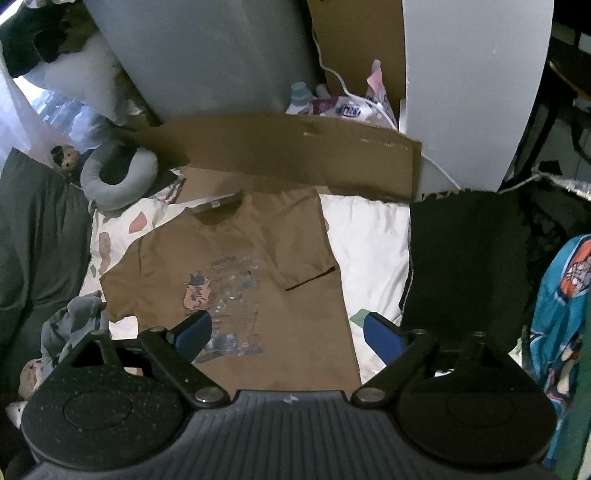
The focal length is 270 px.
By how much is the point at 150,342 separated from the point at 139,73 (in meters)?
0.847

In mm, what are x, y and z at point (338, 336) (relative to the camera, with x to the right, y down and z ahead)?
(86, 166, 520)

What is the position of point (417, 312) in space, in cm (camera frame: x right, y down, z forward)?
(21.4, 10.5, 43.7)

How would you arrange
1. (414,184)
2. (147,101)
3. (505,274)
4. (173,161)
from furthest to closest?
(173,161) > (147,101) > (414,184) > (505,274)

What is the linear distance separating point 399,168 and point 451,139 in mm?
131

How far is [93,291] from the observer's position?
74.7cm

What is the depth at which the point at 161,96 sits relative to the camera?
0.659 metres

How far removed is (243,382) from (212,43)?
29.20 inches

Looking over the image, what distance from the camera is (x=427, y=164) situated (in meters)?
0.507

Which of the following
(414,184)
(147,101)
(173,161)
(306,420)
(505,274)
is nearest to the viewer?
(306,420)

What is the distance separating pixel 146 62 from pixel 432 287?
0.876 metres

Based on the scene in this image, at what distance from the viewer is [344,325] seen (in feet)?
1.729

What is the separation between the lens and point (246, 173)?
2.700ft

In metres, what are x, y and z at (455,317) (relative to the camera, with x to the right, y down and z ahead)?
(0.282, 0.115, 0.413)

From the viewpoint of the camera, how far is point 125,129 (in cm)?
74.0

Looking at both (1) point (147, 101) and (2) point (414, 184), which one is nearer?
(2) point (414, 184)

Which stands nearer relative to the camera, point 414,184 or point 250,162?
point 414,184

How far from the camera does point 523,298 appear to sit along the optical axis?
38.6 centimetres

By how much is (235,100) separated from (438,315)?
668 mm

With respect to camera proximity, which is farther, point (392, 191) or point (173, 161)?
point (173, 161)

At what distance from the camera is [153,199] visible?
0.791 metres

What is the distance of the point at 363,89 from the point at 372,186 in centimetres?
31.1

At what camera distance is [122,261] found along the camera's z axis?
0.736m
